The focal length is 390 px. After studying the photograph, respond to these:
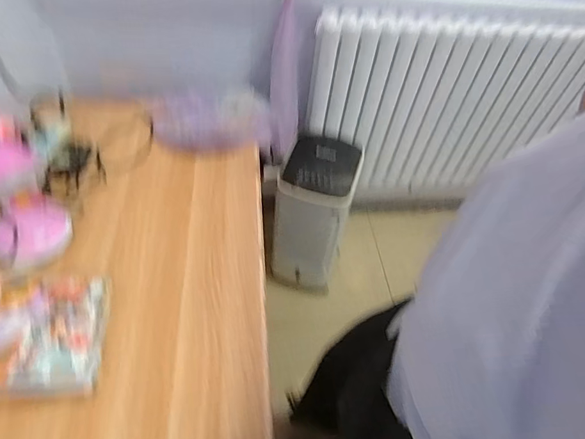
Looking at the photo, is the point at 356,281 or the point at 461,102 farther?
the point at 356,281

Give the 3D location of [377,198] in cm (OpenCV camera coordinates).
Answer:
(38.5, -9.4, 176.6)

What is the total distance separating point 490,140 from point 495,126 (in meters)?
0.061

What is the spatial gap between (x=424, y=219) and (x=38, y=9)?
160.0cm

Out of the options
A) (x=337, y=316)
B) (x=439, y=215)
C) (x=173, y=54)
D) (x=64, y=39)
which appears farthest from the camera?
(x=439, y=215)

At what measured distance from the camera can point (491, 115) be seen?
1.462m

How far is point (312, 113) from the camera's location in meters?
1.297

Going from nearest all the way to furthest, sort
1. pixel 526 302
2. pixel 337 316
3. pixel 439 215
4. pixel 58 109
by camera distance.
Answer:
pixel 526 302, pixel 58 109, pixel 337 316, pixel 439 215

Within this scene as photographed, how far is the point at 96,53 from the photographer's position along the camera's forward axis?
4.034 ft

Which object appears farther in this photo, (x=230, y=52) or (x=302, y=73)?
(x=230, y=52)

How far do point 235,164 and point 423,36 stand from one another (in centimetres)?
71.9

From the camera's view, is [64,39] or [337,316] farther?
[337,316]

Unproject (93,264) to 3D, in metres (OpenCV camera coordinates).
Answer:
(-0.418, 0.095, 0.826)

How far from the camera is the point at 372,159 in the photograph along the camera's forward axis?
1.554 metres

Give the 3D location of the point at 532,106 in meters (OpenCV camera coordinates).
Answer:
(0.877, -0.412, 1.431)

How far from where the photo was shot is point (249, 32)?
135.6cm

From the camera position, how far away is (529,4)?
1211 mm

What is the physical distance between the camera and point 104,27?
1.178 meters

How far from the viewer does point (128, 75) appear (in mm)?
1328

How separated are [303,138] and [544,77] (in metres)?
0.859

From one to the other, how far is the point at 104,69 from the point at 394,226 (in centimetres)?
129.3

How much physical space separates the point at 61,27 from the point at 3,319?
34.49 inches

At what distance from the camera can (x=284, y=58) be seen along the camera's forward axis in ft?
3.927
